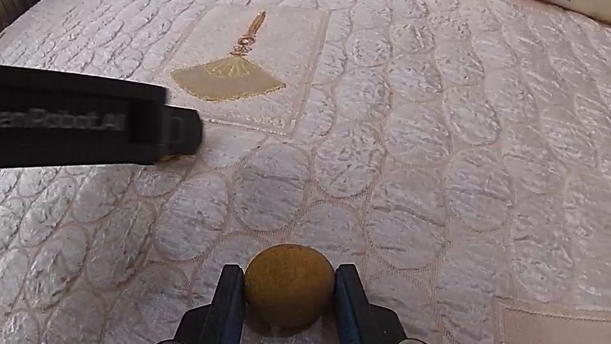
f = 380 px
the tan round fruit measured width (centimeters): 2.7
